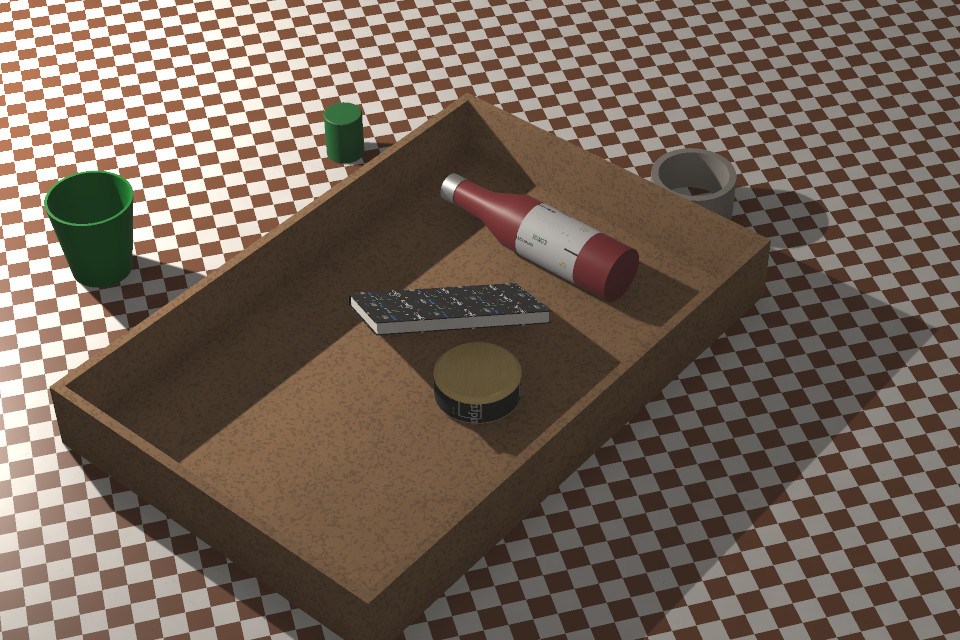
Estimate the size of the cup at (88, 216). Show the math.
True span ≈ 11.9 cm
Endpoints: (88, 171), (88, 286)
Span in pixels = 286 - 171 = 115 px
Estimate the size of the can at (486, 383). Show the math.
True span ≈ 8.3 cm
Endpoints: (434, 383), (521, 383)
Span in pixels = 521 - 434 = 87 px
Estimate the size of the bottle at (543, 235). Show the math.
True span ≈ 23.5 cm
Endpoints: (443, 184), (632, 280)
Span in pixels = √((632 - 443)² + (280 - 184)²) = 212 px
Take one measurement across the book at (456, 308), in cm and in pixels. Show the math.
True span ≈ 18.2 cm
Endpoints: (357, 314), (541, 303)
Span in pixels = √((541 - 357)² + (314 - 303)²) = 184 px
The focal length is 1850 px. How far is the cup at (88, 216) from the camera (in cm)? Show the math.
Distance = focal length × true span / span in pixels = 1850 × 11.9 / 115 = 191.4 cm
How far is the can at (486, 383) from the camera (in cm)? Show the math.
Distance = focal length × true span / span in pixels = 1850 × 8.3 / 87 = 176.5 cm
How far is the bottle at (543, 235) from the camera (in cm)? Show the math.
Distance = focal length × true span / span in pixels = 1850 × 23.5 / 212 = 205.1 cm
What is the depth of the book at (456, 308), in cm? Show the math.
Distance = focal length × true span / span in pixels = 1850 × 18.2 / 184 = 183.0 cm
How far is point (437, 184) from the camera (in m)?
2.044
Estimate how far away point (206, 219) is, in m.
2.007
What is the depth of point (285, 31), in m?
2.273
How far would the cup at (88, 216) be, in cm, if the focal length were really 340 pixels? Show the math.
Distance = focal length × true span / span in pixels = 340 × 11.9 / 115 = 35.2 cm
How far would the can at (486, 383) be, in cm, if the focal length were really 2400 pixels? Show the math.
Distance = focal length × true span / span in pixels = 2400 × 8.3 / 87 = 229.0 cm
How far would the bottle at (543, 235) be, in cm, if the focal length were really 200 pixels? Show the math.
Distance = focal length × true span / span in pixels = 200 × 23.5 / 212 = 22.2 cm
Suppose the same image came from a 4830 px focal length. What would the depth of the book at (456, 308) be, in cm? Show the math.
Distance = focal length × true span / span in pixels = 4830 × 18.2 / 184 = 477.8 cm
